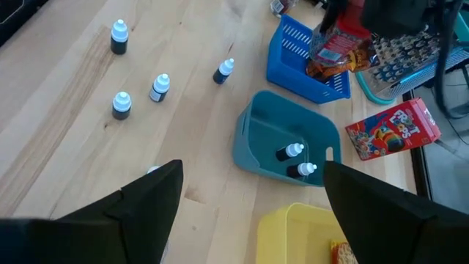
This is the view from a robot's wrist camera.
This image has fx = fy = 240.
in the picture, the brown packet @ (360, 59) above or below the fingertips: above
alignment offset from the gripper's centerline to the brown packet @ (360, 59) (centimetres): 20.4 right / 2.7 up
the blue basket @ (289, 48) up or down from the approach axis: up
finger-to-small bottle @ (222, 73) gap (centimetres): 25.3
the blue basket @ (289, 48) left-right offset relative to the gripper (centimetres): 9.6 right
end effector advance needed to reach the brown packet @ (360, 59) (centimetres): 31.9
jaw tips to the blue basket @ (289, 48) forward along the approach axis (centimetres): 38.7
